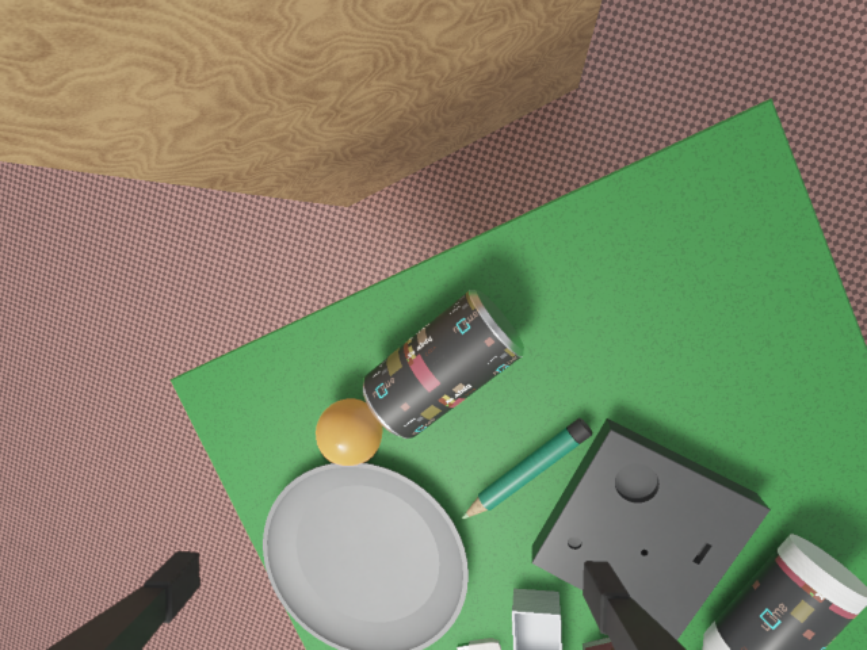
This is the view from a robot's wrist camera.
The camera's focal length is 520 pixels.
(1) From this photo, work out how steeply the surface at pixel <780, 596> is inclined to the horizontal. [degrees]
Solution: ~54 deg
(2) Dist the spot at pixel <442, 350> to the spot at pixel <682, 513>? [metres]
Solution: ~0.232 m
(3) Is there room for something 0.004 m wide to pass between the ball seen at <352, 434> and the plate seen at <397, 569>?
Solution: Yep
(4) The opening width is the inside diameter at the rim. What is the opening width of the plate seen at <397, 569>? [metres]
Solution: ~0.194 m
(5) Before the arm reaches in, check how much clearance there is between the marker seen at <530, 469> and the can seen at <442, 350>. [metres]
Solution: ~0.077 m
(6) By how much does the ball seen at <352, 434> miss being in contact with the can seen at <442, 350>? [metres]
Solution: ~0.016 m
